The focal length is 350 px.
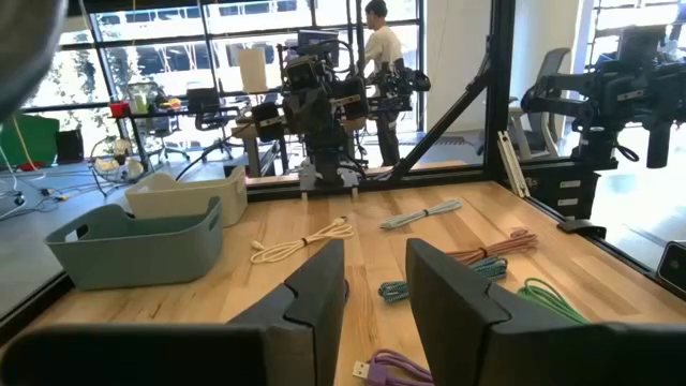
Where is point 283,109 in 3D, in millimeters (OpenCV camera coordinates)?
(-100, -140, 560)

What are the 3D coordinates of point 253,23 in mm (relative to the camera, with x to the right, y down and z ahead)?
(-1121, -2119, 4213)

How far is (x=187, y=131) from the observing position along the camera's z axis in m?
3.896

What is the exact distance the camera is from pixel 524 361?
1.85 inches

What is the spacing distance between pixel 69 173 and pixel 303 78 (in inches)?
197.05

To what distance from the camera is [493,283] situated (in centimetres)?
7.4

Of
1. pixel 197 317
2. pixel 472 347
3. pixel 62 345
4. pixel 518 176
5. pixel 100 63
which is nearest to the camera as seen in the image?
pixel 62 345

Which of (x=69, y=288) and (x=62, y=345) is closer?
(x=62, y=345)

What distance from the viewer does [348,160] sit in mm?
760

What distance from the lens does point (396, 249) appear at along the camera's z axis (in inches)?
20.27

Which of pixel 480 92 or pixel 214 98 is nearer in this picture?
pixel 480 92

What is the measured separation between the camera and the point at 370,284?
436mm

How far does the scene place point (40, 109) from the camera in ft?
13.825

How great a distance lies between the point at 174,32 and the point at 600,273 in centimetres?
485.9

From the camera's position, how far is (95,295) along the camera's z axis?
17.93 inches

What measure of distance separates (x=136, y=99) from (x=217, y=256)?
379.7 cm

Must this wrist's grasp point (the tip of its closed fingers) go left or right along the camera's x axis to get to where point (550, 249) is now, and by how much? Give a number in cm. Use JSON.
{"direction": "right", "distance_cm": 27.7}

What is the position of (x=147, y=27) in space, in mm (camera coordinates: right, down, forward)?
(-2358, -2016, 4091)

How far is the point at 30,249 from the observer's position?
8.499 ft

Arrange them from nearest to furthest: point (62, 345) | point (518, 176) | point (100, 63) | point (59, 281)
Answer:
point (62, 345), point (59, 281), point (518, 176), point (100, 63)

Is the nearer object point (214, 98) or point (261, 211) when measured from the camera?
point (261, 211)

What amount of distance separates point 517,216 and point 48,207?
4343 mm

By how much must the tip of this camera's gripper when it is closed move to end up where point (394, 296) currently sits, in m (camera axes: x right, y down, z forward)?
(0.046, 0.094, 0.285)

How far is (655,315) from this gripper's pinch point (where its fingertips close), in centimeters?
39.7

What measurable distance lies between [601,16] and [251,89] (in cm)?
403.2

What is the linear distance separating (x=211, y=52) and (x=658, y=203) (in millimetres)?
4666

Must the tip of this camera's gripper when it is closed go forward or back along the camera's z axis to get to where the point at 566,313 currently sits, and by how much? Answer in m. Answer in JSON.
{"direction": "forward", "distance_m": 0.239}
